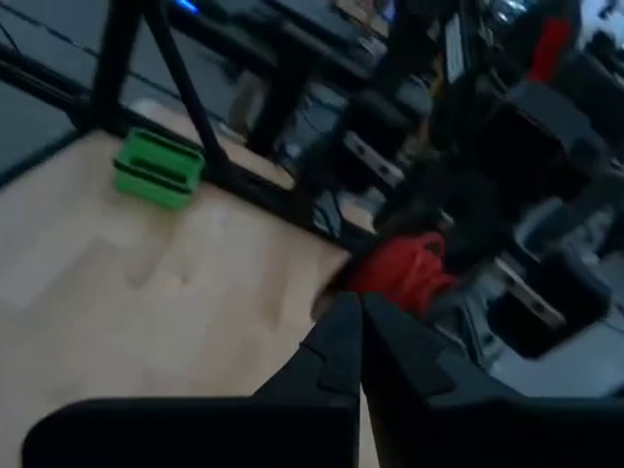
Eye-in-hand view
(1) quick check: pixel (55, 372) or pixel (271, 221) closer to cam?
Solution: Pixel (55, 372).
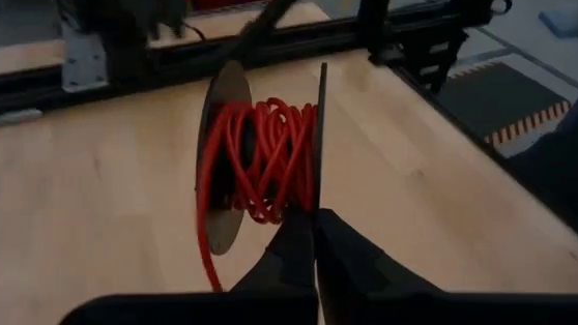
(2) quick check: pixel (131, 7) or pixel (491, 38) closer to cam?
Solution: Pixel (131, 7).
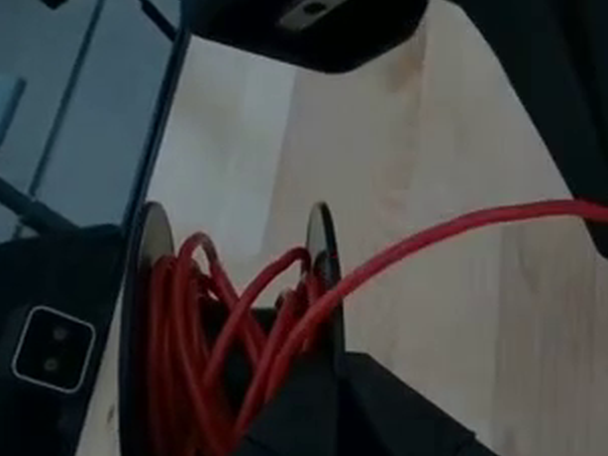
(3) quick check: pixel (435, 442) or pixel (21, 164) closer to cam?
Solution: Pixel (435, 442).
